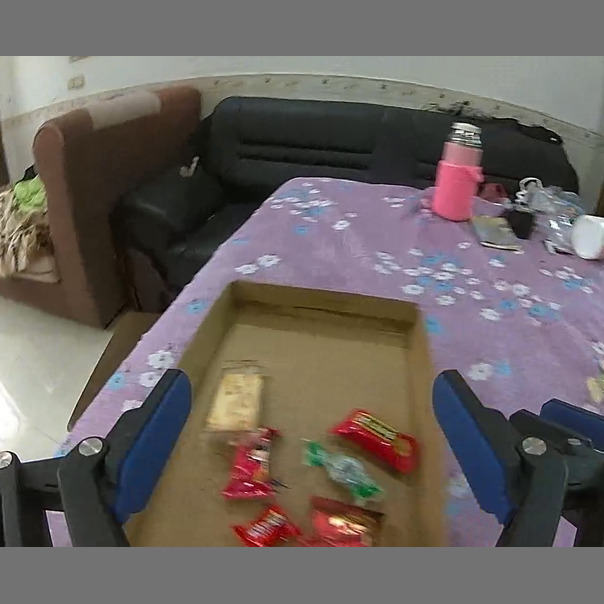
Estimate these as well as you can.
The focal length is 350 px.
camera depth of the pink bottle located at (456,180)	22in
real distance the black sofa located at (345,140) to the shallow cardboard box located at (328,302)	51in
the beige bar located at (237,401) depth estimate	10in
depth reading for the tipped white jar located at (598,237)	19in
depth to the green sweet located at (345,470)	9in
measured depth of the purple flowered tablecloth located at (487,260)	20in
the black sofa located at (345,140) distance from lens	56in
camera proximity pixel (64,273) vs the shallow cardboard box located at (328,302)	the shallow cardboard box located at (328,302)
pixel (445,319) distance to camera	15in
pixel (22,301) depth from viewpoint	56in
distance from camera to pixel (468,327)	15in
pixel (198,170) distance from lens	59in
